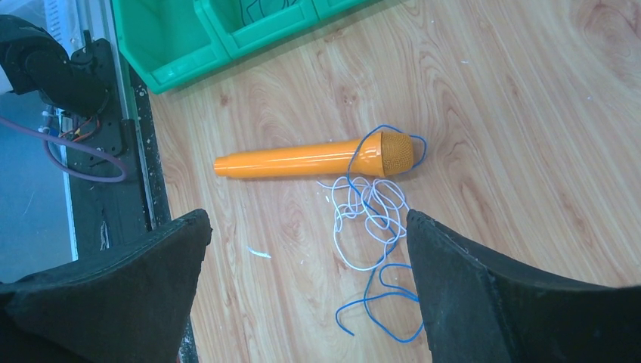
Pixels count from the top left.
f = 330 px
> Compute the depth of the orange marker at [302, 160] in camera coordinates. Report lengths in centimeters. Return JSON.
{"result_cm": 36.0}
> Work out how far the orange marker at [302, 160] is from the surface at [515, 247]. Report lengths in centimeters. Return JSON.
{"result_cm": 23.5}
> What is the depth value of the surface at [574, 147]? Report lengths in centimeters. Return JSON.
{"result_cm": 32.2}
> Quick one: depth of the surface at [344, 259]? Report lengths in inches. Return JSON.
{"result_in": 14.0}
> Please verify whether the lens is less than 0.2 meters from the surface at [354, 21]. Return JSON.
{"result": false}
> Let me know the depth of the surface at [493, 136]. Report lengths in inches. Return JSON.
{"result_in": 13.5}
